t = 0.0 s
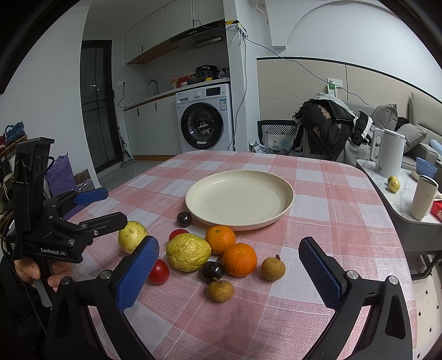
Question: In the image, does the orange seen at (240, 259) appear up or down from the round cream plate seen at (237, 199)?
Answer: Down

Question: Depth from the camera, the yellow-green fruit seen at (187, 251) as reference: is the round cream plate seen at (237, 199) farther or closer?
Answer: Farther

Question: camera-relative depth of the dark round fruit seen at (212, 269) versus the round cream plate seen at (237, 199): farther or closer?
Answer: Closer

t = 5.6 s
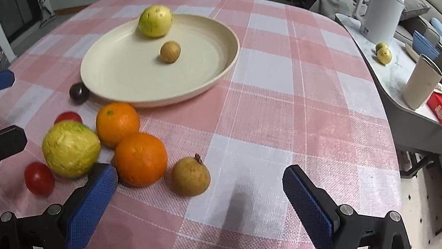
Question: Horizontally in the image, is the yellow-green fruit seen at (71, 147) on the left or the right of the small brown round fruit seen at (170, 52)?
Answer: Left

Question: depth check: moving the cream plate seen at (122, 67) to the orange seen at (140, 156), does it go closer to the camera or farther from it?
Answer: Closer

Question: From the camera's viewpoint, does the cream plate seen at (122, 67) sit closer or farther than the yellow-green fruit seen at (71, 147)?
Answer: Farther

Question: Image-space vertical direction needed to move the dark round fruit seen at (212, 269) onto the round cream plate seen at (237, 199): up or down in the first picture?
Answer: Up

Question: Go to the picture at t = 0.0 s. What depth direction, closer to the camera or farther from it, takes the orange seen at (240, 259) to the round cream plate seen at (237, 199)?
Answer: Farther

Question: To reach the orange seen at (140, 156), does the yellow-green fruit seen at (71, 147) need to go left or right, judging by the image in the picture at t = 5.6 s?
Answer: Right

